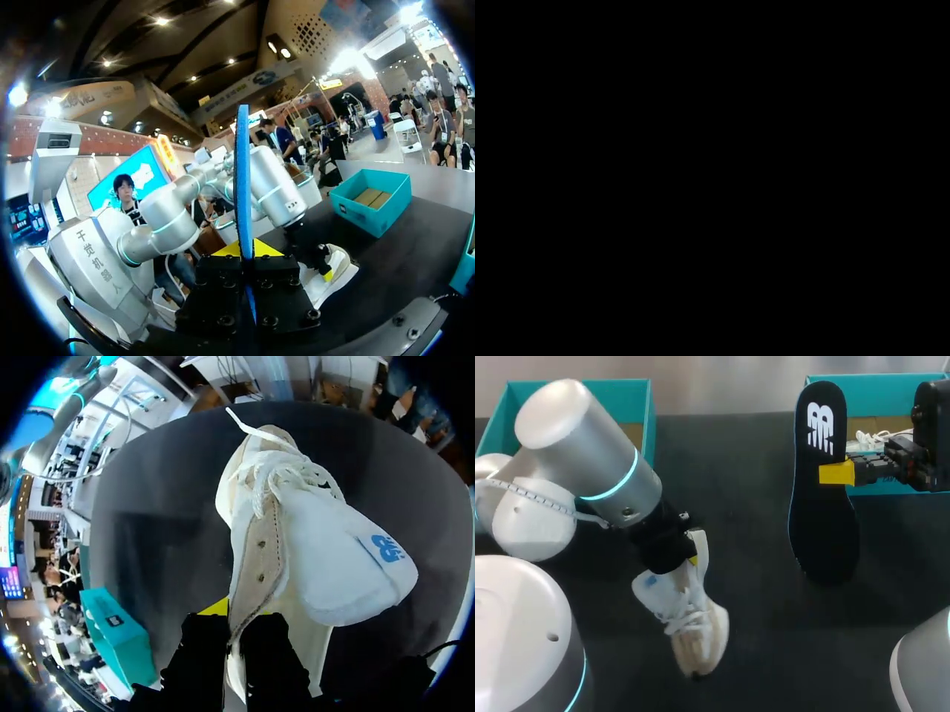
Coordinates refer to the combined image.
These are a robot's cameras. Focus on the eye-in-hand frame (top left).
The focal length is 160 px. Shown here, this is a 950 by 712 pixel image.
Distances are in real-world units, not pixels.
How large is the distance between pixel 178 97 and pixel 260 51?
3.973 meters

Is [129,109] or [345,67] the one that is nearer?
[129,109]

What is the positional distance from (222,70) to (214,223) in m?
6.000

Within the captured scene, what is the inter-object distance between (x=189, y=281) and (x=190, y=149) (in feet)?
21.849

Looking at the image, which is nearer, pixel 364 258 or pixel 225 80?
pixel 364 258

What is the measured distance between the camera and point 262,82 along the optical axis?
5593 mm

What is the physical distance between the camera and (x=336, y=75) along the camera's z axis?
14.659ft

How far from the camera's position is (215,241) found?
1922 millimetres

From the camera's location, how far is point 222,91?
19.679 feet

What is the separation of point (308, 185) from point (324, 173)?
1.474 metres

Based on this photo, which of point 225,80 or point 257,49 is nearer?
point 257,49

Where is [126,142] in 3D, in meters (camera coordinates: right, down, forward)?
(-3.048, -0.998, 2.977)

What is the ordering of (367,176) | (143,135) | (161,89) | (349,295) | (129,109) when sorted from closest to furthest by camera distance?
1. (349,295)
2. (367,176)
3. (129,109)
4. (143,135)
5. (161,89)

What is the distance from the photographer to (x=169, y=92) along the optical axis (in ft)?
15.952

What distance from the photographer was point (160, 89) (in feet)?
14.476

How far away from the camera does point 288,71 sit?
16.778ft

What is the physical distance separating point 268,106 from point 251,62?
7.244 feet

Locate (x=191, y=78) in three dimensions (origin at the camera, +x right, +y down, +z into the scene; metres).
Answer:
(-2.161, -3.992, 4.735)

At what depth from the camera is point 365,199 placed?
0.695m

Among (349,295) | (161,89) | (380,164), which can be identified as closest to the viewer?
(349,295)

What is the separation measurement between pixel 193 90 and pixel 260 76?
2.925 meters

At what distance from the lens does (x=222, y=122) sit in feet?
22.561

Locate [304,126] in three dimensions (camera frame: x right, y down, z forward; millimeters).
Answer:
(2416, -2398, 6098)
